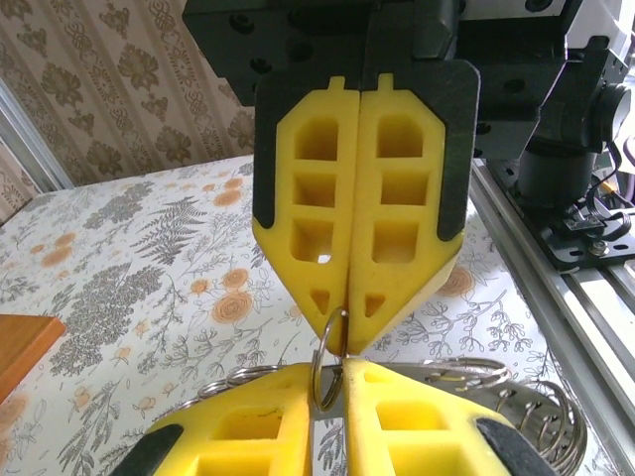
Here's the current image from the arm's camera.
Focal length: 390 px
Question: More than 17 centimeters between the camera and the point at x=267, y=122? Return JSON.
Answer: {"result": false}

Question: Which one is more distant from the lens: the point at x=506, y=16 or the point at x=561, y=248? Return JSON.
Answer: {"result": "point at x=561, y=248"}

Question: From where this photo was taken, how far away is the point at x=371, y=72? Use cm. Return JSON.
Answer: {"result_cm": 8.9}

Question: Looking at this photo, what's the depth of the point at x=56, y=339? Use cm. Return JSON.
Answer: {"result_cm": 38.1}

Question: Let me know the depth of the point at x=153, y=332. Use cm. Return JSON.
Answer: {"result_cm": 36.4}

